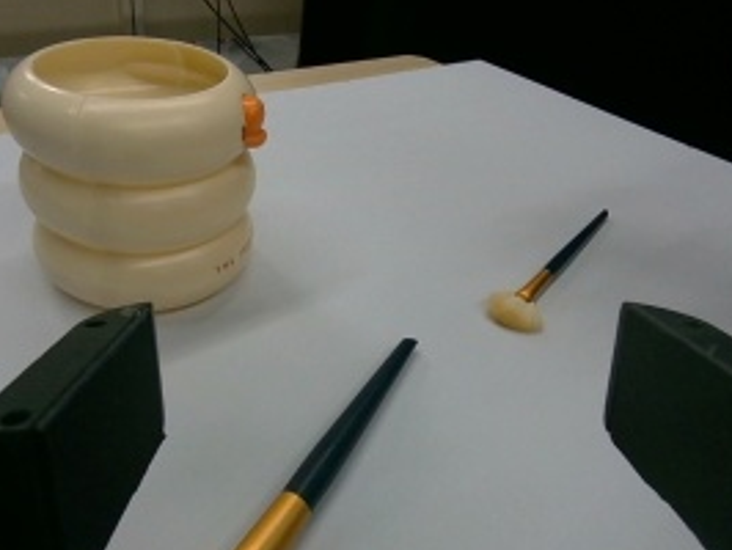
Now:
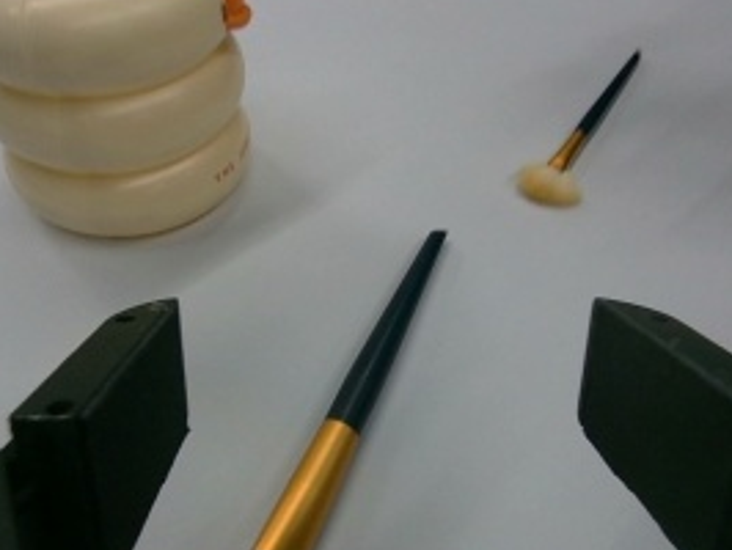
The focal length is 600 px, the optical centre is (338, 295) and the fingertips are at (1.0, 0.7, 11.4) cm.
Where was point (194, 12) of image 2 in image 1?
[218, 129]
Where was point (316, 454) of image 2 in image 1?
[268, 522]
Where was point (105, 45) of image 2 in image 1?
[141, 145]
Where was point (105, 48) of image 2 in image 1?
[141, 148]
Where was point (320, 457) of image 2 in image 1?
[271, 526]
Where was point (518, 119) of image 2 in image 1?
[494, 255]
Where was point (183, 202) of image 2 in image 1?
[184, 286]
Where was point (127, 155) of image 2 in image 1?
[142, 239]
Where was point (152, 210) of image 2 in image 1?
[156, 290]
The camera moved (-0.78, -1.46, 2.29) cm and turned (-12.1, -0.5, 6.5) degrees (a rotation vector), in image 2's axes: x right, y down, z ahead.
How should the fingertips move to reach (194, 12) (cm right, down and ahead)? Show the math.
In image 1: (218, 129)
Lens distortion: small, but the parallax is too slight for a reliable depth
Depth: about 19.4 cm
Right of the camera = (x - centre x) * depth / focal length = (194 - 338) * 19.4 / 600 = -4.7 cm
Down from the camera = (y - centre y) * depth / focal length = (12 - 295) * 19.4 / 600 = -9.2 cm
Offset = (right, down, depth) - fingertips = (-4.7, -9.2, 19.4) - (1.0, 0.7, 11.4) = (-5.7, -9.9, 8.0) cm
Between the fingers? no
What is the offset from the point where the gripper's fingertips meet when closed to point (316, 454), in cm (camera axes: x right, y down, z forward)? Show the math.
In image 1: (268, 522)
Lens distortion: small
With the camera's turn undone = (268, 522) rotated by (12.1, 0.5, -6.5) degrees = (295, 392)
Parallax in y = 392 - 454 = -62 px
Pixels from centre = 392 - 295 = 97 px
Depth = (focal length * move down - pixels from centre * move ahead) / parallax = (600 * (-1.46) - 97 * 2.29) / (-62) = (-876 - 222.13) / (-62) = -1098.13 / (-62) = 17.7 cm
Right of the camera = (x - centre x) * depth / focal length = (316 - 338) * 17.7 / 600 = -0.6 cm
Down from the camera = (y - centre y) * depth / focal length = (454 - 295) * 17.7 / 600 = 4.7 cm
Offset = (right, down, depth) - fingertips = (-0.6, 4.7, 17.7) - (1.0, 0.7, 11.4) = (-1.6, 4.0, 6.3) cm
Between the fingers? no
